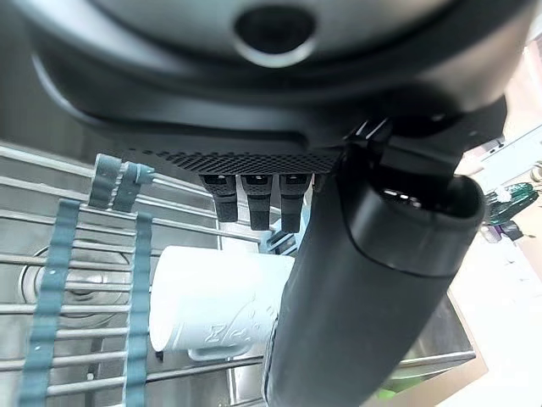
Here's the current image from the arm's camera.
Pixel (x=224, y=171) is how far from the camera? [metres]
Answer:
It's about 0.094 metres away.
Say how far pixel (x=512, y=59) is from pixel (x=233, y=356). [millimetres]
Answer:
The distance is about 224 millimetres.
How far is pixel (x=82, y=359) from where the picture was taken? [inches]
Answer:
6.8 inches or so.
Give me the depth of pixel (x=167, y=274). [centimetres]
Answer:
That's 16.9 centimetres.
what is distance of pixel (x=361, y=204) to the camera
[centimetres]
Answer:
The depth is 5.5 centimetres.
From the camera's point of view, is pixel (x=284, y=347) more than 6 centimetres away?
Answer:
Yep.
